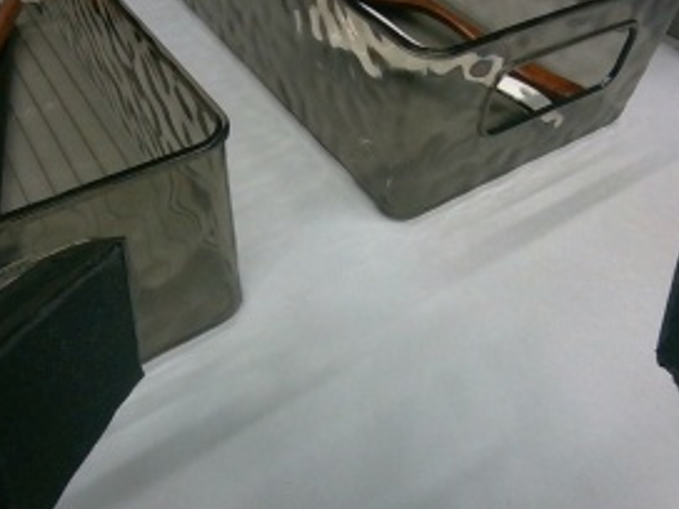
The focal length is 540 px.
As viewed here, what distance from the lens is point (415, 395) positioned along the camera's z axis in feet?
0.572

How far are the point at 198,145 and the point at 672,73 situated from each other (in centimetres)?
29.8

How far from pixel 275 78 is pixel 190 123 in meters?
0.110

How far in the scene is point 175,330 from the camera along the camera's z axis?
173mm

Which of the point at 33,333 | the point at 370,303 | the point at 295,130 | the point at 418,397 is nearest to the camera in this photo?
the point at 33,333

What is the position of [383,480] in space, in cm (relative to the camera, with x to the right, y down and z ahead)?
(1.3, 6.5, 15.7)

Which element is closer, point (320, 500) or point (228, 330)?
point (320, 500)

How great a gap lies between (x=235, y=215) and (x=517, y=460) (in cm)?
13.5

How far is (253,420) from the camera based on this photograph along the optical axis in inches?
6.56

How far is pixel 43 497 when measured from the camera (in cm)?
6.7

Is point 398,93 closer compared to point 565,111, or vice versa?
point 398,93

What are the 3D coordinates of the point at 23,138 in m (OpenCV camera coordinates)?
(-0.138, -0.051, 0.237)

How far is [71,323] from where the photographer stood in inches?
2.84

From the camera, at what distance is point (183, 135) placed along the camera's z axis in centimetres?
17.0

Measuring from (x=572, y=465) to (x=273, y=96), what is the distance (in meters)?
0.206

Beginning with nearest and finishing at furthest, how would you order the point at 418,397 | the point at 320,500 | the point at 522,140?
the point at 320,500, the point at 418,397, the point at 522,140

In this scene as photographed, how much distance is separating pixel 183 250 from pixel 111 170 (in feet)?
0.331

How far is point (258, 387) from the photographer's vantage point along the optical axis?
17.3 centimetres

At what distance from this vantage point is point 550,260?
21.3 centimetres

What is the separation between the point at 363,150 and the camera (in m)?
0.217

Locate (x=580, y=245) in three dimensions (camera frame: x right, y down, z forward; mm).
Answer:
(98, -4, 219)

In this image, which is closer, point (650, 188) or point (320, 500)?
point (320, 500)
